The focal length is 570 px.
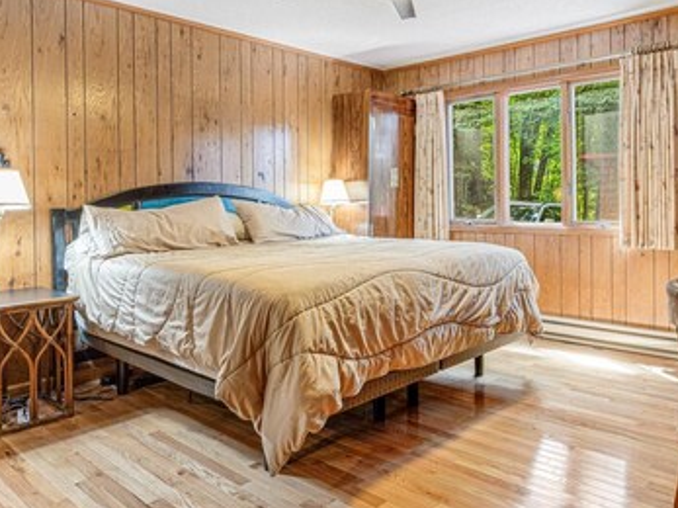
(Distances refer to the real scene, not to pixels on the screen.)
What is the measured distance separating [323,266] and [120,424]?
147cm

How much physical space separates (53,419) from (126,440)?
0.60 meters

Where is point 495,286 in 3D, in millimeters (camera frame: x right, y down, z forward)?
(954, 191, 3371)

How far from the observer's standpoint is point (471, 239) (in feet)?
18.2

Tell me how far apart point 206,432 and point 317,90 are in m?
3.57

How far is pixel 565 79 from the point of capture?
467 centimetres

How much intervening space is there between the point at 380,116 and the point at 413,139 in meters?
0.50

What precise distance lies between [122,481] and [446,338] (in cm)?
162

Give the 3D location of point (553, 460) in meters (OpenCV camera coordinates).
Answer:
(1.00, 0.94, 2.57)

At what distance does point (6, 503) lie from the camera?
2.56 m

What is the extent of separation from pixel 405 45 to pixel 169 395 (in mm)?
3571

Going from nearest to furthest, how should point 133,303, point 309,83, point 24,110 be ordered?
point 133,303, point 24,110, point 309,83

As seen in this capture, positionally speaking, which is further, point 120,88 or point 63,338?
point 120,88

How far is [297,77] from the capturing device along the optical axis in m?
5.47

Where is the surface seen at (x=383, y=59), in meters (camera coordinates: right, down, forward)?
(0.49, -2.01, 5.81)

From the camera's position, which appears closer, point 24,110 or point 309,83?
point 24,110

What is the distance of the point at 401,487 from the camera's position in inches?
95.7

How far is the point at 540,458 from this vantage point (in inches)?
103

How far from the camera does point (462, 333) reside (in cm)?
317

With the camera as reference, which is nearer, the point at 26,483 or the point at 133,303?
the point at 26,483

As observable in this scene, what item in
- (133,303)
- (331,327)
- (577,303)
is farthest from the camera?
(577,303)

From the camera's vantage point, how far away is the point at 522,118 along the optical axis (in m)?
5.13

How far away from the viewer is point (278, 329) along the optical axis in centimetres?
242
